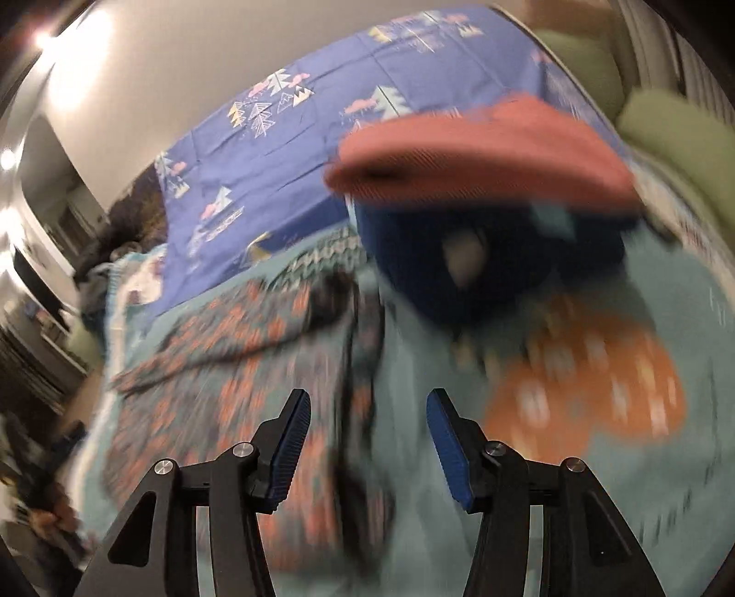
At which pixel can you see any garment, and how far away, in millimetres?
(239, 367), 252 millimeters
